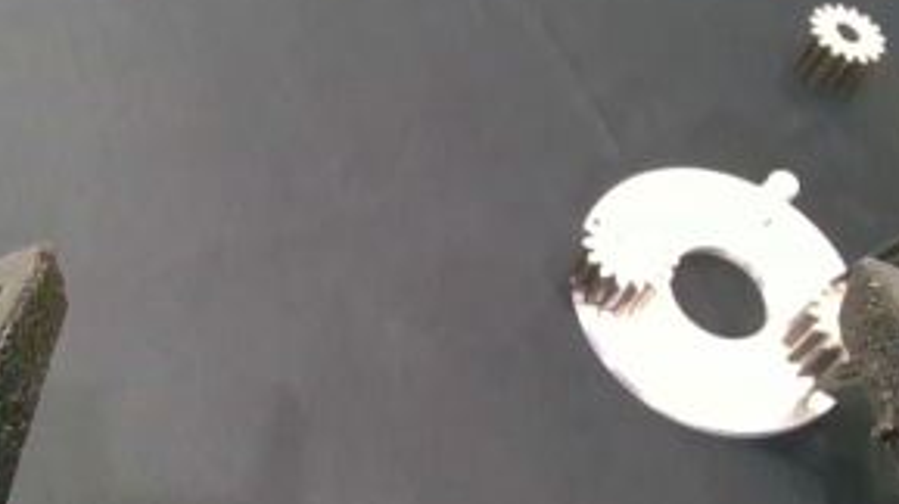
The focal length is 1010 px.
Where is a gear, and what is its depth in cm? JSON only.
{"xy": [844, 48], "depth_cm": 54.2}
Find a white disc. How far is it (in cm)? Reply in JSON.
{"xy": [726, 387], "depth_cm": 44.3}
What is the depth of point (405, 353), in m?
0.43
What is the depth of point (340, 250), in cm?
45.3
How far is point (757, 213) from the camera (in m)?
0.50
